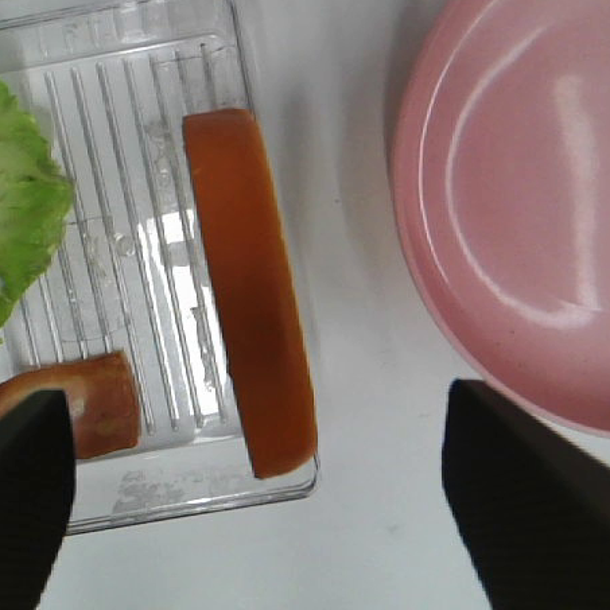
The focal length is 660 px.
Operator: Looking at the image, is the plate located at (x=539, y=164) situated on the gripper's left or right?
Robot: right
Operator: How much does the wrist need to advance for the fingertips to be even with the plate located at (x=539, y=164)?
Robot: about 16.9 centimetres
